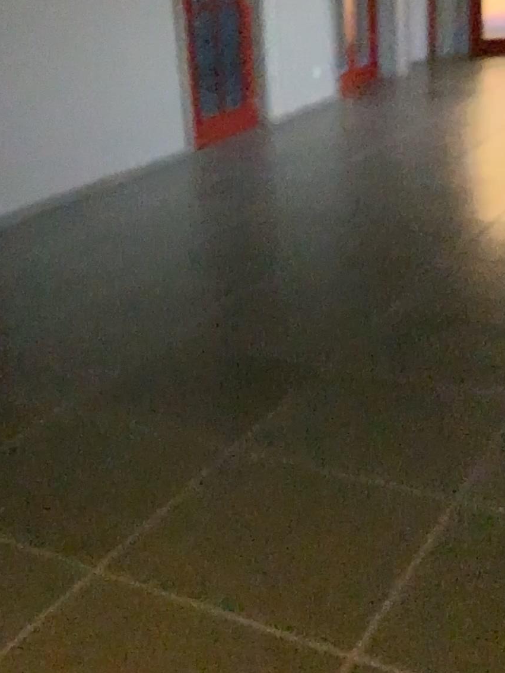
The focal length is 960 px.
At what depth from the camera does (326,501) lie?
2651 mm

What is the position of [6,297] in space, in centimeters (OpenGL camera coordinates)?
(-115, 18, -442)

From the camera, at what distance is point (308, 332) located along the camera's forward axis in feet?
12.5

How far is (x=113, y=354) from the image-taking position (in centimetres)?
370

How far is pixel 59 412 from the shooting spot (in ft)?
10.7

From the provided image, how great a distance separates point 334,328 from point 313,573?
1.59 meters

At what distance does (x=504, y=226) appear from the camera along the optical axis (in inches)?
197

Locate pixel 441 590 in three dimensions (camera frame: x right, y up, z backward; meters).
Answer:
(0.43, -0.58, -2.27)

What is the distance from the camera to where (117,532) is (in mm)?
2557

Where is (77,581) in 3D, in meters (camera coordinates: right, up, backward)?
(-0.43, -0.59, -2.37)

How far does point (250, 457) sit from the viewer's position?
2898 millimetres

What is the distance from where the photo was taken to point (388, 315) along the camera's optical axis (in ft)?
12.9

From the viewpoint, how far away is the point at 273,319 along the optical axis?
13.0 feet
